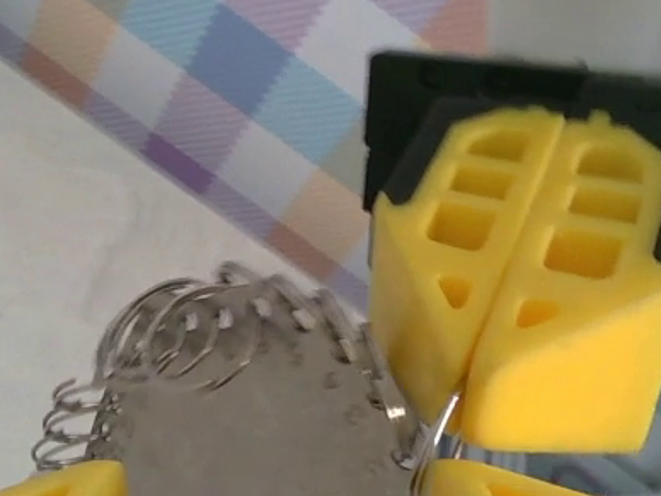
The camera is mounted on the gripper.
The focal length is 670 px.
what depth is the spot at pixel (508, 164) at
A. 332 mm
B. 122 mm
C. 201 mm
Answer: B
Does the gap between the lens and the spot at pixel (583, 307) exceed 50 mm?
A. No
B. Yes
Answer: B
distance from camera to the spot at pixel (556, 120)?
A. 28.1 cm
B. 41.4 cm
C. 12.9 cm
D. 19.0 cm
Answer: C
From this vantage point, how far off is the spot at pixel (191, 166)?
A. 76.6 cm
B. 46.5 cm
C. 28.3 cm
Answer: A
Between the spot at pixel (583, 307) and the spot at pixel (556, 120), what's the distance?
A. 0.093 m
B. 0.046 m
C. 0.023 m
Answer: B
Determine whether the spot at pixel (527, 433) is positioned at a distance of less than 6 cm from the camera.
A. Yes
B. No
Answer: B
